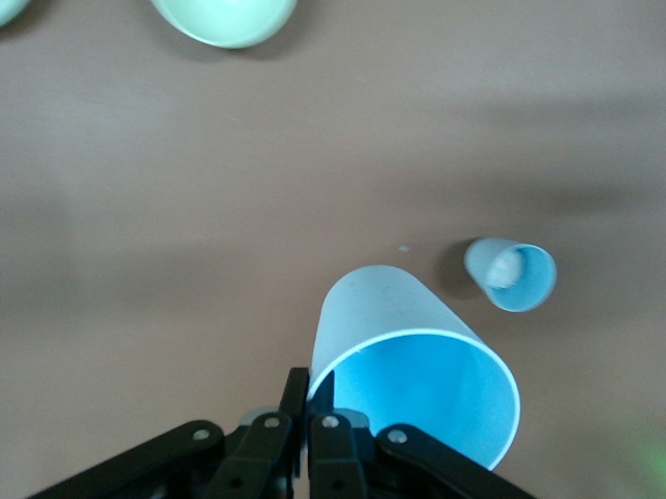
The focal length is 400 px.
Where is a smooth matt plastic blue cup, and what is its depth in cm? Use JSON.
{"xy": [514, 272], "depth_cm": 49.1}
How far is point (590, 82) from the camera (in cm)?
46.2
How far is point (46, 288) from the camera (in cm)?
46.9
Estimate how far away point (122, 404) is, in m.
0.517
